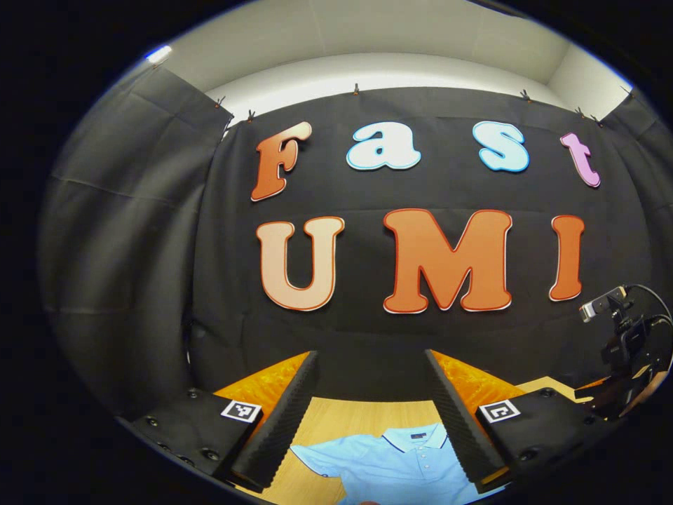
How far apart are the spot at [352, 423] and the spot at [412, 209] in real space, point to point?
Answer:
Around 76.6 centimeters
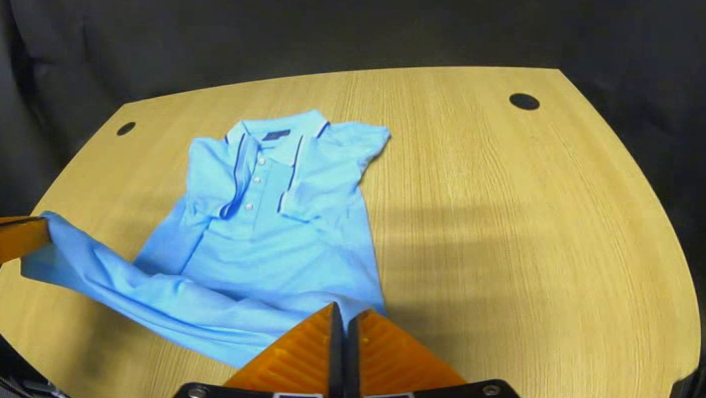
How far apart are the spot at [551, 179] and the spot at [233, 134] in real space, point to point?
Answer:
Around 45.6 centimeters
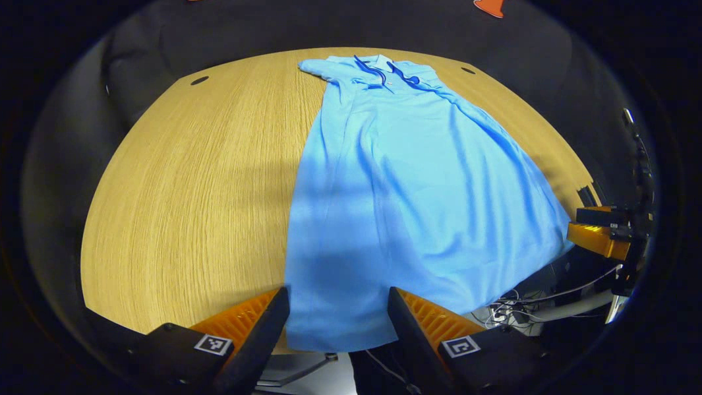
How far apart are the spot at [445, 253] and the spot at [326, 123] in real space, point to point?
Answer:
Around 22.5 centimeters
